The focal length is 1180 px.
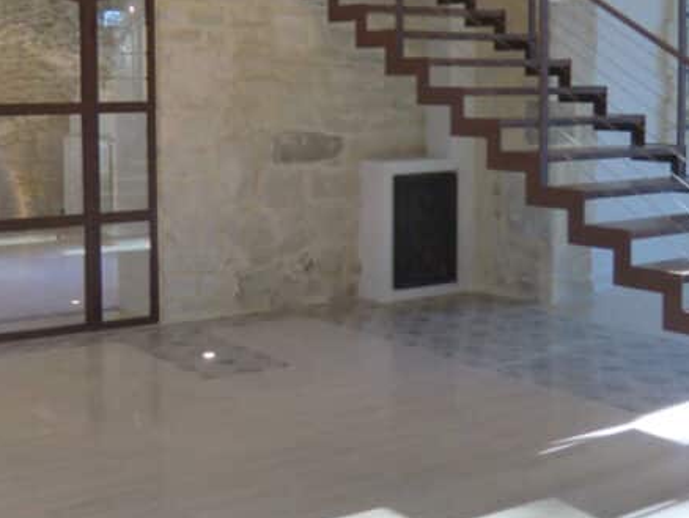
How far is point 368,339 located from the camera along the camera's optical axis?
6406 millimetres

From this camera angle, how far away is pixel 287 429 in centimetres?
482

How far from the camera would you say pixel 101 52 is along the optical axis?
21.1 ft

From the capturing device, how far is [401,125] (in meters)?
7.66

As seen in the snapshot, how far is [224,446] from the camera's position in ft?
15.1

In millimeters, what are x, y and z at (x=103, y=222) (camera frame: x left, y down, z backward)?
(1347, -203, -6551)

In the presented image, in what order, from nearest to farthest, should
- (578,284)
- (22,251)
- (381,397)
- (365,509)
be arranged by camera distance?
(365,509) < (381,397) < (22,251) < (578,284)

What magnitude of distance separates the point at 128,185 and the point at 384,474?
2.91 metres

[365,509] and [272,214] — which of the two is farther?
[272,214]

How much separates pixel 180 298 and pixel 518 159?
2.20m

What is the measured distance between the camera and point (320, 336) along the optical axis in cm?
647

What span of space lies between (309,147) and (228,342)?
147cm

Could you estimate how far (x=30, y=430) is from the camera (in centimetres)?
478

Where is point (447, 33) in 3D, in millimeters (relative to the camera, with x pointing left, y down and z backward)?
(-577, -1263, -6575)

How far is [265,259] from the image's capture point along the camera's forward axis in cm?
710

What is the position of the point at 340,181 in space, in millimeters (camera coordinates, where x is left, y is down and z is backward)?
(27, -484, -7356)

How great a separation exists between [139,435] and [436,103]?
8.47ft

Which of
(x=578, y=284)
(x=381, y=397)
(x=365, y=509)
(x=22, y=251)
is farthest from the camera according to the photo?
(x=578, y=284)

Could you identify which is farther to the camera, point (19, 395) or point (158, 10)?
point (158, 10)

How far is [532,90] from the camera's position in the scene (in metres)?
5.86

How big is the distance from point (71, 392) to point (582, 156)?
2650 mm

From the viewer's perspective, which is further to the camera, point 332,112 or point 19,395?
point 332,112

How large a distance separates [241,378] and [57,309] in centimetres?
147
